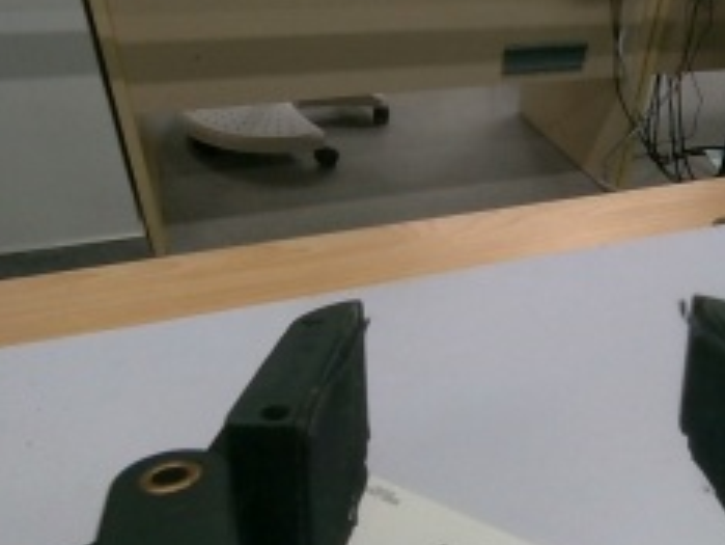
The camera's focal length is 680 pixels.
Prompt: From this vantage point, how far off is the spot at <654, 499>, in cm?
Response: 28.1 cm

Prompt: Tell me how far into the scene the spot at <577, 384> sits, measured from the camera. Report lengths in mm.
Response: 342 mm

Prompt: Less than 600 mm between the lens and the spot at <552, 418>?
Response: Yep

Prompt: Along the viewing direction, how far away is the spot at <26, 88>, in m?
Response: 1.290 m

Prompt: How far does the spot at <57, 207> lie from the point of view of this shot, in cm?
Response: 141.8 cm

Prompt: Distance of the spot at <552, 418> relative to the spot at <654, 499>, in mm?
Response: 62 mm

